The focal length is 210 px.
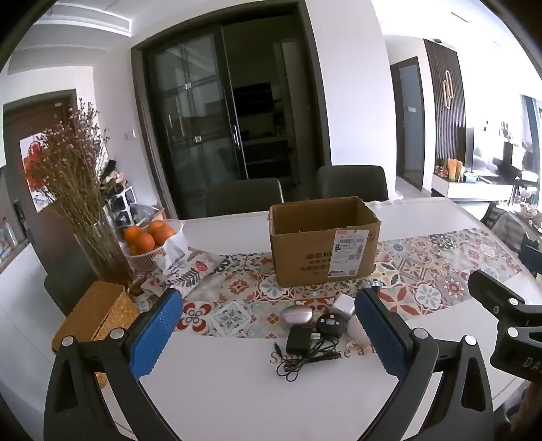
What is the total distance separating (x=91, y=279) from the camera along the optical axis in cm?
44.6

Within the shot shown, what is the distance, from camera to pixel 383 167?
5.074 ft

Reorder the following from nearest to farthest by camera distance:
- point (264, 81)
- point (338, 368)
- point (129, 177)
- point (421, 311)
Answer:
1. point (338, 368)
2. point (421, 311)
3. point (264, 81)
4. point (129, 177)

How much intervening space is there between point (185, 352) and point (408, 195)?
3245 mm

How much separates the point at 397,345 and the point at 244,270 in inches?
21.03

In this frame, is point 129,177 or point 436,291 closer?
point 436,291

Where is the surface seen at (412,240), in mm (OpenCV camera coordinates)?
(463, 31, 559)

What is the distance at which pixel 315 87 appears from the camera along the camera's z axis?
51.47 inches

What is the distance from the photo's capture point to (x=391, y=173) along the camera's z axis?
1566mm

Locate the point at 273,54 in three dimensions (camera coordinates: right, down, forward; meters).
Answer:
(0.046, -1.549, 1.343)

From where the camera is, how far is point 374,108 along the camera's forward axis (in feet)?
4.275

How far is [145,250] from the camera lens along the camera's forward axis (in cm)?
58.2

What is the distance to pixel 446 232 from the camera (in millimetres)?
546

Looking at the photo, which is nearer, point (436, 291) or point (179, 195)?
point (436, 291)

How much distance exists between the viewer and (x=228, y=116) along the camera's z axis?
1.526 metres

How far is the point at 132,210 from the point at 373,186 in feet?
6.707

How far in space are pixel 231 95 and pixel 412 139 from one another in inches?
131.53

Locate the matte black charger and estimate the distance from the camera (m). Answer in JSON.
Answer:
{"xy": [298, 339], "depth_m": 0.336}
